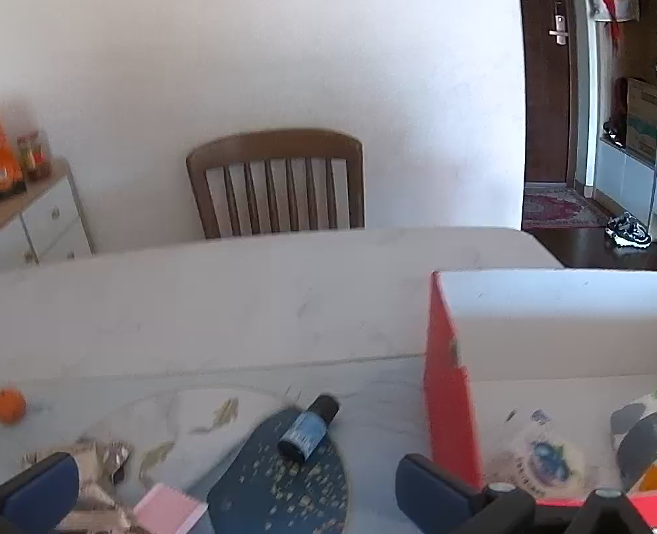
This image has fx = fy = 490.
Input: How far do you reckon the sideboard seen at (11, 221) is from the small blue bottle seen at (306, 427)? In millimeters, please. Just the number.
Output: 949
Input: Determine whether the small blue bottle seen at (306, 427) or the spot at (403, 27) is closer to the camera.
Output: small blue bottle seen at (306, 427)
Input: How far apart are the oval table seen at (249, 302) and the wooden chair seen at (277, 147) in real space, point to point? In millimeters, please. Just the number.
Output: 751
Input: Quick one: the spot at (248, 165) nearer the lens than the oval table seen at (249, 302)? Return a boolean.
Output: False
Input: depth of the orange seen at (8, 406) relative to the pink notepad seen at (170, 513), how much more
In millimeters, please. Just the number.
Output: 86
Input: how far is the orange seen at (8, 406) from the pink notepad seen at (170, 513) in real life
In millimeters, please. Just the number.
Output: 221
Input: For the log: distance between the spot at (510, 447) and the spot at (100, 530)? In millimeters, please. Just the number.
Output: 283
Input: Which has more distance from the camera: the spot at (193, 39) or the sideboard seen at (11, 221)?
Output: spot at (193, 39)
